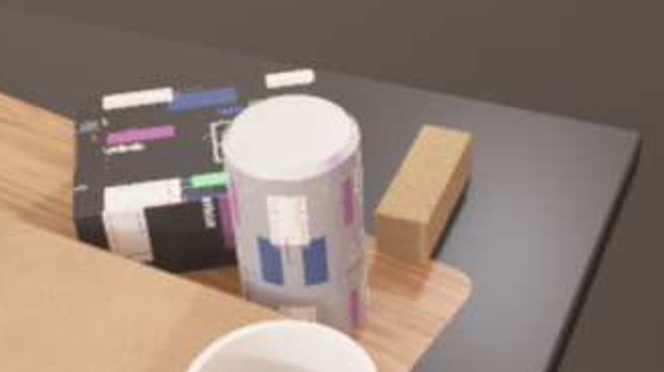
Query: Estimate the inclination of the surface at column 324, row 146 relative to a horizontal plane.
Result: Approximately 1°
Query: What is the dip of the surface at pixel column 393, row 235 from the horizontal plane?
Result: Approximately 90°
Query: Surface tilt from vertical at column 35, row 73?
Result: Approximately 90°
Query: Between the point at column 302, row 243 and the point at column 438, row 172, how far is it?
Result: Approximately 141 millimeters
